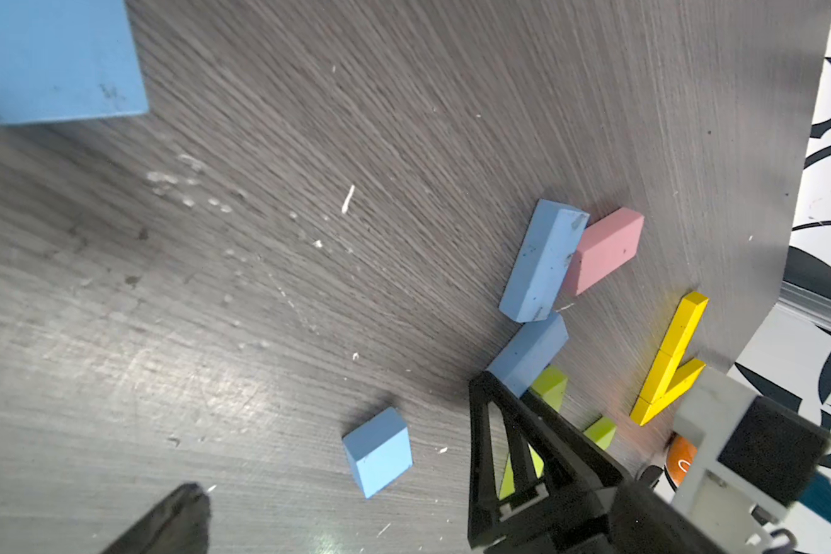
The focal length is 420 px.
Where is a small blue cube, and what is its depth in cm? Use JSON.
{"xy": [377, 451], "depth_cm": 19.5}
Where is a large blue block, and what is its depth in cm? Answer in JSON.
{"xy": [28, 12], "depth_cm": 7.6}
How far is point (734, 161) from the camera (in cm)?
35.2
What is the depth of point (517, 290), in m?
0.221
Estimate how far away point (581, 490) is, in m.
0.174
